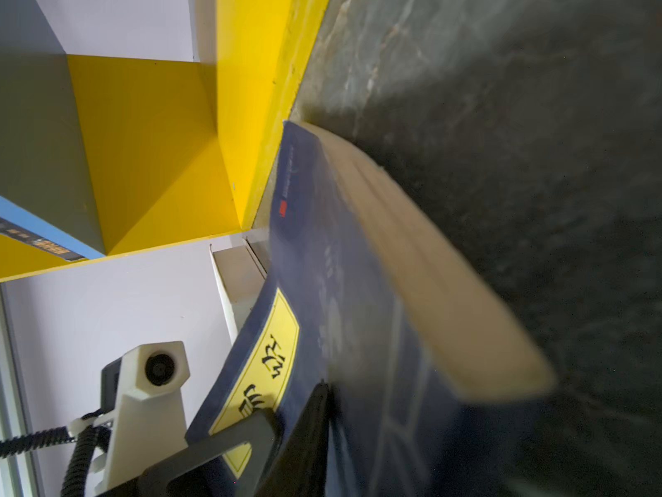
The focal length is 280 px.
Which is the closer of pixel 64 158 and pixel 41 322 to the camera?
pixel 64 158

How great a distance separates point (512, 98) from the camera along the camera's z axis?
0.153 feet

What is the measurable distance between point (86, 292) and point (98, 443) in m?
0.499

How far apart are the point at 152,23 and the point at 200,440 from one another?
58.7 cm

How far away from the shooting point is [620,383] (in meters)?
0.042

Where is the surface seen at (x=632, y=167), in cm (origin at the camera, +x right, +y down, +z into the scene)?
(4.2, -1.0, 3.5)

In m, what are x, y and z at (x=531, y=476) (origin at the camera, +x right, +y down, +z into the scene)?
(0.046, 0.049, 0.061)

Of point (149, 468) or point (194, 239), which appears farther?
point (194, 239)

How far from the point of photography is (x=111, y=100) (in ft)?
1.003

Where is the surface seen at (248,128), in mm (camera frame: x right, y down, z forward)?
(-52, -74, 186)

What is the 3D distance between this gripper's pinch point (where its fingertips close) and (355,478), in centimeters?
2.1

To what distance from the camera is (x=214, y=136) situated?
331mm

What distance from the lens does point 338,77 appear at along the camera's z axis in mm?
96

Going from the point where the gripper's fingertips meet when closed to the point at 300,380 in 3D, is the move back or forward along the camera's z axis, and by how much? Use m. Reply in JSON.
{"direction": "forward", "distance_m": 0.030}

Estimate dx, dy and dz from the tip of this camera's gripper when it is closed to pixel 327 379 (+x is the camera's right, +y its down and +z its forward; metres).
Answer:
(-0.008, -0.007, 0.000)

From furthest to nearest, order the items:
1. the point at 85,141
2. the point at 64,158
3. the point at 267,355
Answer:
the point at 85,141 → the point at 64,158 → the point at 267,355

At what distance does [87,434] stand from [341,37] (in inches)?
9.67

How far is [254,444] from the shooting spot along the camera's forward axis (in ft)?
0.468

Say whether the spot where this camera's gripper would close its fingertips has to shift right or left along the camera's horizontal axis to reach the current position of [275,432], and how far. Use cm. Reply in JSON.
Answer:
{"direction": "left", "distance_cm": 3.4}

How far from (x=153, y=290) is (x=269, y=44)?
0.617 meters

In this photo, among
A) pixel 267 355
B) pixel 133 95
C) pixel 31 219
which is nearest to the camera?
pixel 267 355

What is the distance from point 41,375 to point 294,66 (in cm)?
69.5

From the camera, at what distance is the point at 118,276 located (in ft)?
1.947

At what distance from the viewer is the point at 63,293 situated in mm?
560

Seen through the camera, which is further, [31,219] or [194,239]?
[194,239]

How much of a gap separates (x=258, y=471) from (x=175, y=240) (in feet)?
0.746

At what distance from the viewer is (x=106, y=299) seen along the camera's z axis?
1.905 feet
